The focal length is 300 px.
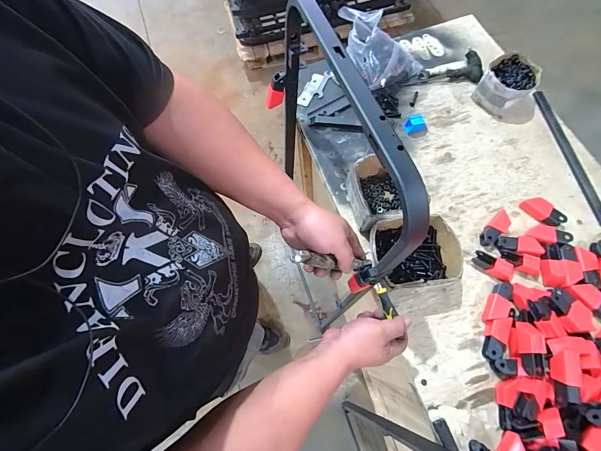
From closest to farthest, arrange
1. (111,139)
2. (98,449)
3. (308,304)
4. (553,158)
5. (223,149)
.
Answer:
1. (98,449)
2. (111,139)
3. (223,149)
4. (553,158)
5. (308,304)

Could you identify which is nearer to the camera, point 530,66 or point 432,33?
point 530,66

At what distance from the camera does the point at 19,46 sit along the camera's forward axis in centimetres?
18.0

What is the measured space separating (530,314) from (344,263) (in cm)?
42.4

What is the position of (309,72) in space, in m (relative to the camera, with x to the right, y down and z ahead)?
(0.026, -0.442, 0.870)

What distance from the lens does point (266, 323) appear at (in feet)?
4.301

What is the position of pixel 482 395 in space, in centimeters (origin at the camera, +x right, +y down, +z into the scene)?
(33.7, 31.3, 55.7)

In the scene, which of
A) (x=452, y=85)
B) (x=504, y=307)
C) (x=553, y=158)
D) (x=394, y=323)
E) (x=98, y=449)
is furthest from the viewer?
(x=452, y=85)

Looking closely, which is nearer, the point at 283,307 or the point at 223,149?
the point at 223,149

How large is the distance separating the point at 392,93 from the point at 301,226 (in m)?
0.592

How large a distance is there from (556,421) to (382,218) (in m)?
0.436

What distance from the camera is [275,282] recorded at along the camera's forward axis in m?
1.431

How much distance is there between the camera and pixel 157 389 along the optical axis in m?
0.230

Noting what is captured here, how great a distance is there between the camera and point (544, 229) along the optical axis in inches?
25.88

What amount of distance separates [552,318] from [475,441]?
0.866 feet

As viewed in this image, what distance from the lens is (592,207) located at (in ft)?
2.272

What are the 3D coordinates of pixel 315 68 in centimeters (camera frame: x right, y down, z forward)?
(4.2, -45.2, 86.6)

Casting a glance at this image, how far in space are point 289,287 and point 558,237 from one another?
101.5cm

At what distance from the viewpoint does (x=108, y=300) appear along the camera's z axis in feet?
0.723

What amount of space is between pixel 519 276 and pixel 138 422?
0.720 m

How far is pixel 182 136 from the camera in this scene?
35.1 cm

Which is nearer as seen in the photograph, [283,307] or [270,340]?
[270,340]

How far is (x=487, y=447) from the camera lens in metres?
0.521
